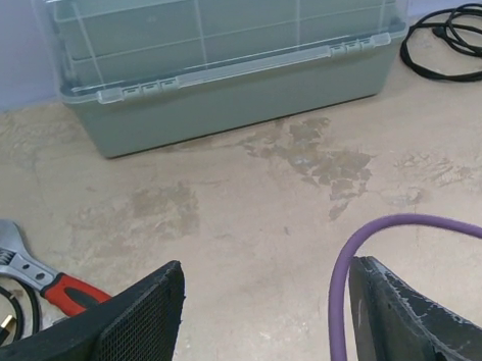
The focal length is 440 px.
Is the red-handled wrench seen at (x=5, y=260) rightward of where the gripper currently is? No.
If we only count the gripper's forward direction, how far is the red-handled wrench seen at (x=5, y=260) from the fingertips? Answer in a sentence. Only counting the approach direction, the red-handled wrench seen at (x=5, y=260) is forward of the fingertip plane by 16.1 cm.
